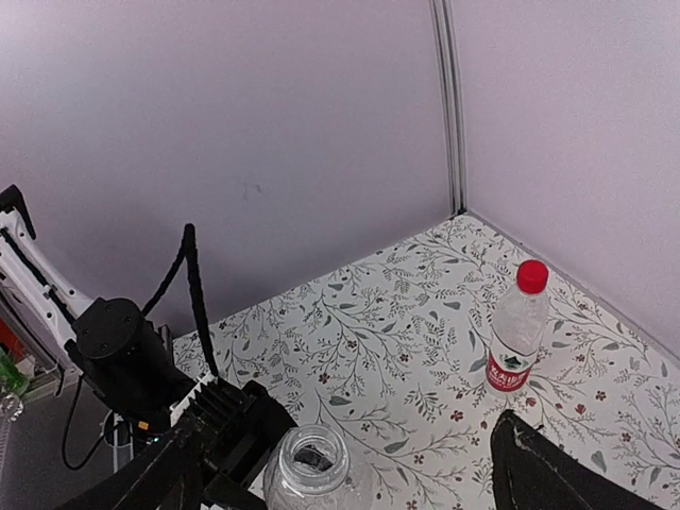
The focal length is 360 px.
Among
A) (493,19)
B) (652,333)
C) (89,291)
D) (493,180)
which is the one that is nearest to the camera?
(652,333)

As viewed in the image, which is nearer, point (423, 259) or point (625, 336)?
point (625, 336)

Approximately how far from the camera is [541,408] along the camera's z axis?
1.337 feet

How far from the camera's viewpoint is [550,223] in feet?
1.967

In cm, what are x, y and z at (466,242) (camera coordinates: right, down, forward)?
(26.1, -2.2, 72.4)

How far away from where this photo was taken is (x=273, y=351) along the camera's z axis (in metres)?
0.597

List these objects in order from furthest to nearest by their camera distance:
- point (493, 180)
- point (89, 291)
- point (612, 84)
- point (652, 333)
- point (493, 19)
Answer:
point (493, 180)
point (89, 291)
point (493, 19)
point (652, 333)
point (612, 84)

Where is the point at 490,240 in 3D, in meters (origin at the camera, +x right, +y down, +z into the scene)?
(0.311, -0.026, 0.714)

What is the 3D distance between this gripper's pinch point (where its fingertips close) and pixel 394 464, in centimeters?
37.8

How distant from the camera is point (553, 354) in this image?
468 mm

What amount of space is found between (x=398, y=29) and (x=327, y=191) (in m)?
0.357

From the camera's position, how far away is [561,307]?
20.92 inches

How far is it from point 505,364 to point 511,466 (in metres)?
0.342

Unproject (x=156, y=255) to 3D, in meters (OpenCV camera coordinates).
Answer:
(-0.350, 0.005, 0.627)

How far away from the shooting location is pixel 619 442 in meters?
0.327

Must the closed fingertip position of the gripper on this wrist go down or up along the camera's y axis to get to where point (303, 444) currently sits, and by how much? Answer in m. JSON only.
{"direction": "down", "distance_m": 0.029}

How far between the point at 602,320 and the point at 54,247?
3.190ft

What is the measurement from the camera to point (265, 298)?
2.550 ft

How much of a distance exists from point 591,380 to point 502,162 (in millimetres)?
447

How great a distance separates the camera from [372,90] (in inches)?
25.47

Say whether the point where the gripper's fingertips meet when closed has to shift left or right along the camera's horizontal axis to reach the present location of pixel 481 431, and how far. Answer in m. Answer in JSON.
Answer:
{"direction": "right", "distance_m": 0.181}

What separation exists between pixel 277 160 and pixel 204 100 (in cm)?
17.6

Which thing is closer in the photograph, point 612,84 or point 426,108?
point 612,84

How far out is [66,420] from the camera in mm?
516

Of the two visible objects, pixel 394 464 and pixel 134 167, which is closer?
pixel 394 464

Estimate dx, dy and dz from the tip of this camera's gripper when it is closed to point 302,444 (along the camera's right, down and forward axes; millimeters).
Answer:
(-18, 29, 45)

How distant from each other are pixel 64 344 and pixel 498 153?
0.757 m
